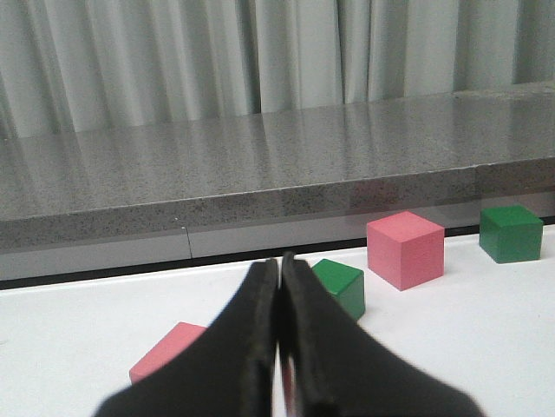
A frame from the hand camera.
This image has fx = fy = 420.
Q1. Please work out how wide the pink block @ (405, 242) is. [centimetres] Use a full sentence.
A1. The real width of the pink block @ (405, 242) is roughly 8.2 centimetres.

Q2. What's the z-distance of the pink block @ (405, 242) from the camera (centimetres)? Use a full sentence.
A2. From the lens, the pink block @ (405, 242) is about 44.9 centimetres away.

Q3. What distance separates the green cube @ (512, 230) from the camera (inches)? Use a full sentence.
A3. Measured from the camera, the green cube @ (512, 230) is 18.9 inches away.

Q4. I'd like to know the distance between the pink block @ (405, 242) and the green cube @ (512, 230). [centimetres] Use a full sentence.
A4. Between the pink block @ (405, 242) and the green cube @ (512, 230), the distance is 13.2 centimetres.

